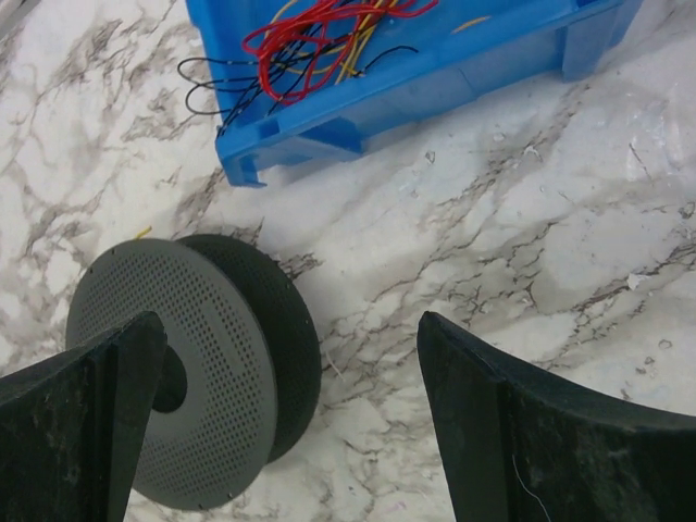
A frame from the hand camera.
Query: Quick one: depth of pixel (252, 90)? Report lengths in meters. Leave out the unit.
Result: 0.30
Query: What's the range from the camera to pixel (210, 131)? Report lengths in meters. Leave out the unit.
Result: 0.37
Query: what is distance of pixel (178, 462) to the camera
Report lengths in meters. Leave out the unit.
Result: 0.32
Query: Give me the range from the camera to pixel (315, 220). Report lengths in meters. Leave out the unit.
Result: 0.34
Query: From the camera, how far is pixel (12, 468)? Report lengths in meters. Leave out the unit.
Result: 0.07
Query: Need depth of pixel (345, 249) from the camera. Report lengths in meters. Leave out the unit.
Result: 0.33
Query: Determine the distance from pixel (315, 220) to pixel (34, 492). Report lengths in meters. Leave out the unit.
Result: 0.27
